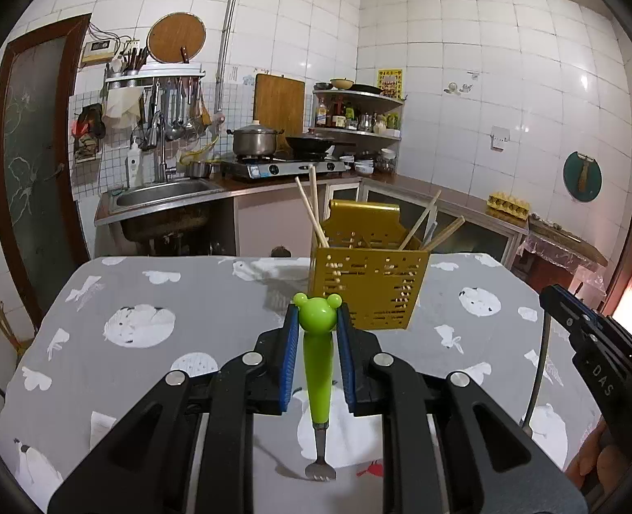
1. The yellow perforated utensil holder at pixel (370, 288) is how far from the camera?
32.3 cm
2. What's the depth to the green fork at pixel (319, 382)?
12.3 cm
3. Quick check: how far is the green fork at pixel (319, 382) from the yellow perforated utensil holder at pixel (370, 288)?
21.4 cm
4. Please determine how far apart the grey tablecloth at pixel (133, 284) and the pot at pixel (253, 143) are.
105.3 cm
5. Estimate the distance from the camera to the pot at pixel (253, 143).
120.1 cm
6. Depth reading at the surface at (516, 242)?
98.9 cm
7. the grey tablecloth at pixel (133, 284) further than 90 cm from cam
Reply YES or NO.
NO
